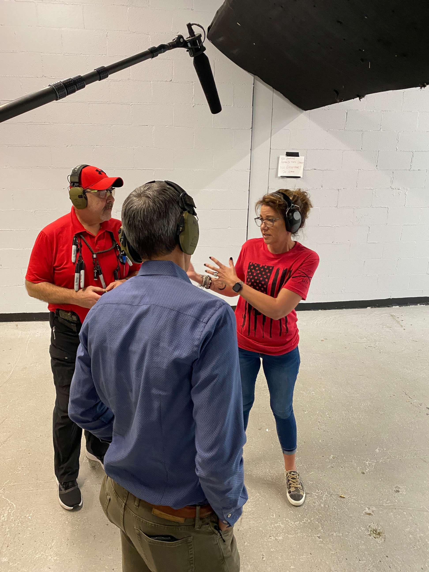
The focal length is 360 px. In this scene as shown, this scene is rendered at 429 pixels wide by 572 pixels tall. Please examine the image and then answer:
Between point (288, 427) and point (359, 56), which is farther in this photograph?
point (359, 56)

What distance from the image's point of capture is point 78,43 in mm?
3180

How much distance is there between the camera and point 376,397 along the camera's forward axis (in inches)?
105

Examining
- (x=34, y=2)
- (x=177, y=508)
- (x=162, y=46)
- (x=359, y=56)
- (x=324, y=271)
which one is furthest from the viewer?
(x=324, y=271)

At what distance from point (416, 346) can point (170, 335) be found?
10.9ft

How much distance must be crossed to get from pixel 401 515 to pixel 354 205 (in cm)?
303

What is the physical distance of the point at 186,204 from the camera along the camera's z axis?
862mm

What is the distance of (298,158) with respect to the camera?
12.3 ft

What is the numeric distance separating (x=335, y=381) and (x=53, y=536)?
6.90ft

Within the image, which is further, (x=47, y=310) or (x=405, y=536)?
(x=47, y=310)

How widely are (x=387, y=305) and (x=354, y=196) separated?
1.39 meters

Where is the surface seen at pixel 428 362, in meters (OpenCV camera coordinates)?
(1.85, 0.66, 3.14)

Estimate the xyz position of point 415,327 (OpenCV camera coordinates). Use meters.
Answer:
(2.10, 0.43, 3.81)

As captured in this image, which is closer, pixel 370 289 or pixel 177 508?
pixel 177 508

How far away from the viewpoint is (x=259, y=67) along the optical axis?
320 centimetres

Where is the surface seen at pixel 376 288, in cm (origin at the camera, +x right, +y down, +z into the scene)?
(190, 3, 427)

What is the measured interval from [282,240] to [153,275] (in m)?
0.98

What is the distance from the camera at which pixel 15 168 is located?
3375 millimetres

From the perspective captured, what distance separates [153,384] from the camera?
792 mm

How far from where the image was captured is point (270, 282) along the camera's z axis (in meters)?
1.70

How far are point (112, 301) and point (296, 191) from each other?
3.87 feet

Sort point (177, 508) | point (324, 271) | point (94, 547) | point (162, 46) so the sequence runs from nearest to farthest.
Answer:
point (177, 508) → point (162, 46) → point (94, 547) → point (324, 271)

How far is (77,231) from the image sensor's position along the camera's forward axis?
163 centimetres
